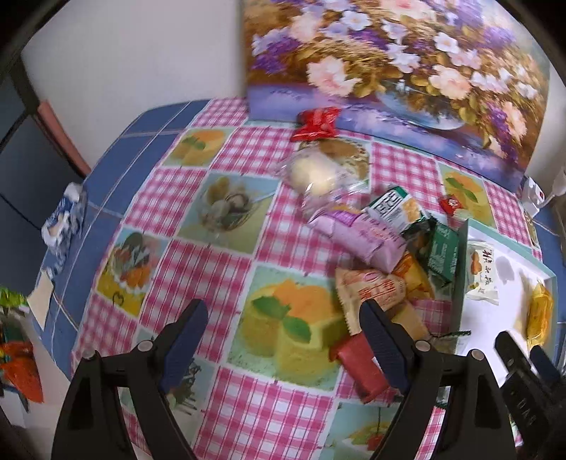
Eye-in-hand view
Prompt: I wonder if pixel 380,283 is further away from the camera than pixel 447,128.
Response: nope

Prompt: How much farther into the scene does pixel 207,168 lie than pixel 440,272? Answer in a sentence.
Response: Along the depth axis, pixel 207,168 lies beyond pixel 440,272 by 13.5 cm.

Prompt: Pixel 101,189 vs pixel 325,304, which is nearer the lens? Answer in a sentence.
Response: When pixel 101,189 and pixel 325,304 are compared by distance to the camera, the closer is pixel 325,304.

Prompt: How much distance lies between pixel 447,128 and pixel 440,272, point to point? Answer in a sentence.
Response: The vector from pixel 447,128 to pixel 440,272 has a length of 26.5 cm.

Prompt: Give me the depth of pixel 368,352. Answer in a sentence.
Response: Along the camera's viewing axis, pixel 368,352 is 16.9 cm out.

